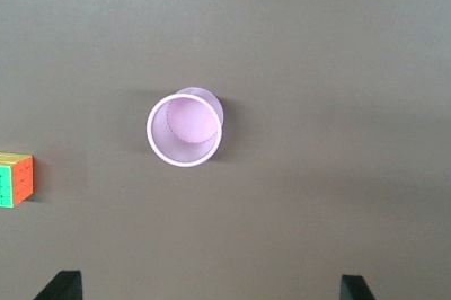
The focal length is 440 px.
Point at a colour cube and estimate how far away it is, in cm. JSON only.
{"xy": [1, 176], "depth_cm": 58.4}
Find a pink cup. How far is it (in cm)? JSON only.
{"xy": [184, 129], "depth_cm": 61.2}
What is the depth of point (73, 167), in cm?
63.9
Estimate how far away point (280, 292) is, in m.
0.671
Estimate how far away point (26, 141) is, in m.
0.633
